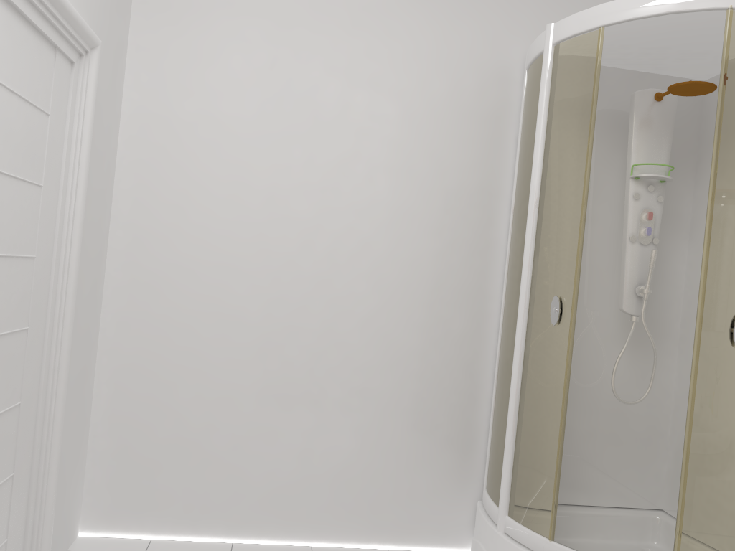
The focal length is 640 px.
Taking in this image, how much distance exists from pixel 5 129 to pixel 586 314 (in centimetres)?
235

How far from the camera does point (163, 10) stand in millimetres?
2638

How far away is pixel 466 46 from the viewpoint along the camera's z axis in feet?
9.20

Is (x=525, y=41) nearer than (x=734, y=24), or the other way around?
(x=734, y=24)

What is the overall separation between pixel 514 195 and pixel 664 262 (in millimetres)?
787

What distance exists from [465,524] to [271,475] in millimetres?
889

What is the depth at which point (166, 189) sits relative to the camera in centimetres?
265

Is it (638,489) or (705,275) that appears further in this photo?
(638,489)

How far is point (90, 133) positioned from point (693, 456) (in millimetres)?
2214

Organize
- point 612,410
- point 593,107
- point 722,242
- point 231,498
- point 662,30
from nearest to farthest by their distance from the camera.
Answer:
point 722,242 < point 593,107 < point 662,30 < point 231,498 < point 612,410

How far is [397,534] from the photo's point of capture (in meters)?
2.79

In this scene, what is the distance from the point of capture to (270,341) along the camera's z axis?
271 centimetres

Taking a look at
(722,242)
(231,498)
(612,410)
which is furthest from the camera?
(612,410)

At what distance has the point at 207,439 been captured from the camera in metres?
2.68

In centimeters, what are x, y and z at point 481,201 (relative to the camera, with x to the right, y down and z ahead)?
(51, -33, 282)

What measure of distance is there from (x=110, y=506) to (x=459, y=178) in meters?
2.03

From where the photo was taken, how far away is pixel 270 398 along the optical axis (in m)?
2.71

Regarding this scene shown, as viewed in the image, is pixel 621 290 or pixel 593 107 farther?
pixel 621 290

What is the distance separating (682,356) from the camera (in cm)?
289

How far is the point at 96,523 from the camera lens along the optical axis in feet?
8.62

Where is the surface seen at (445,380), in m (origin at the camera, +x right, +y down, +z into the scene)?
(0.34, 0.46, 2.81)

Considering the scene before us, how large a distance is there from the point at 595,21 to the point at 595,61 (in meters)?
0.14

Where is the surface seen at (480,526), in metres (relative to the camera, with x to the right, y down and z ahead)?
(0.47, 1.05, 2.65)
